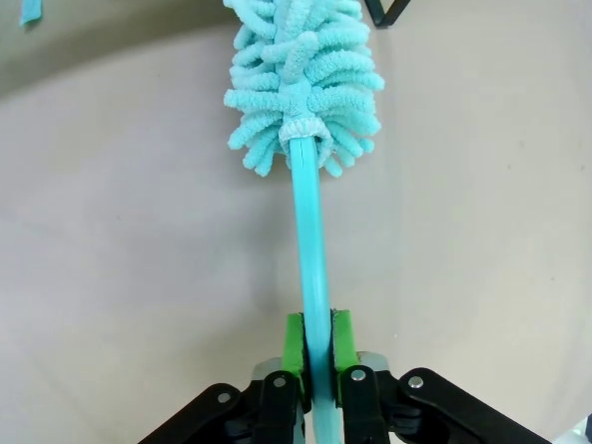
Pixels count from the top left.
Q: Depth estimate for the fluffy teal duster at <302, 72>, please. (in m) Roughly is fine.
A: Approximately 0.13 meters
Q: Next: the surface at <109, 396> or the surface at <337, 38>, which is closer to the camera?
A: The surface at <337, 38>
Q: What is the depth value of the surface at <4, 201>? (in m) Roughly is fine.
A: Approximately 0.20 meters
Q: Checking: how far is the surface at <172, 297> from my camera right now? (in m) Roughly is fine.
A: Approximately 0.21 meters
